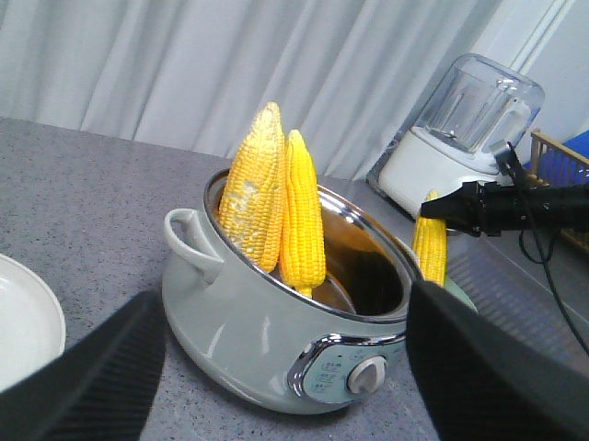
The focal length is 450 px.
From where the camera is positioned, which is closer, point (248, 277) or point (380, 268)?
point (248, 277)

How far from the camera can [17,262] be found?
0.396 meters

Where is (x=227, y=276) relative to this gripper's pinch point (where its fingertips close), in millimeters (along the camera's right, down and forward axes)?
(-45, 29, 243)

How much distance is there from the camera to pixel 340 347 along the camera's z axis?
14.01 inches

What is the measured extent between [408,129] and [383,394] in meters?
0.676

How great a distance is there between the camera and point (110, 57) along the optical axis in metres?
0.655

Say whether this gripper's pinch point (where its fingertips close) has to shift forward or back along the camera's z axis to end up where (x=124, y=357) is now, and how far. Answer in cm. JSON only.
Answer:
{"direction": "back", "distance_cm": 2.7}

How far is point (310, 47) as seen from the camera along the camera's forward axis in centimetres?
83.1

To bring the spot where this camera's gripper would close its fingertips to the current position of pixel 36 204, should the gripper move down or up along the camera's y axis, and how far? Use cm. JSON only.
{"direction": "up", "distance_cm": 2.8}

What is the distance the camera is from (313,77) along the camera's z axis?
865 mm

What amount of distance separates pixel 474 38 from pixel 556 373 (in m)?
1.127

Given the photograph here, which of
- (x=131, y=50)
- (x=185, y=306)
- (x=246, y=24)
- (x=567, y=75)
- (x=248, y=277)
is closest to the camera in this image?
(x=248, y=277)

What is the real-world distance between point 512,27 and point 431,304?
1.156 m

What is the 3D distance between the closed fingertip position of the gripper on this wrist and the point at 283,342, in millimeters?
249

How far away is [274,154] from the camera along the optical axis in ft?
1.357

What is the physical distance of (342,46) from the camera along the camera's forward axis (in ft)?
2.756

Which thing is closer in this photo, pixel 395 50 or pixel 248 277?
pixel 248 277

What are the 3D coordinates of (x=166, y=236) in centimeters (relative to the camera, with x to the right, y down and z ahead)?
(-9.4, 2.7, 36.2)

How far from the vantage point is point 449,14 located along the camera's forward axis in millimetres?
932

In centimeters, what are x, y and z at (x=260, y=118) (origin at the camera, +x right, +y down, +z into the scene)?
(-2.1, -7.7, 42.1)

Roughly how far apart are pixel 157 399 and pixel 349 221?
0.280 m

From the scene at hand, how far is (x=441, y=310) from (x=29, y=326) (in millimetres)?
364

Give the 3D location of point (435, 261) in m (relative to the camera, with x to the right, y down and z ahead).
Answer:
(0.209, 0.082, 0.632)

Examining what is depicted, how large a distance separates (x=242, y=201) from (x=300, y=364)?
0.480 ft

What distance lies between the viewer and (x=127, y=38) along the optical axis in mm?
644

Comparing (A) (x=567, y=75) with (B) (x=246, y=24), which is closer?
(B) (x=246, y=24)

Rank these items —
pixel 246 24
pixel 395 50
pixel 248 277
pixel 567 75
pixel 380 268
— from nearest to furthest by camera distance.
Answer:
1. pixel 248 277
2. pixel 380 268
3. pixel 246 24
4. pixel 395 50
5. pixel 567 75
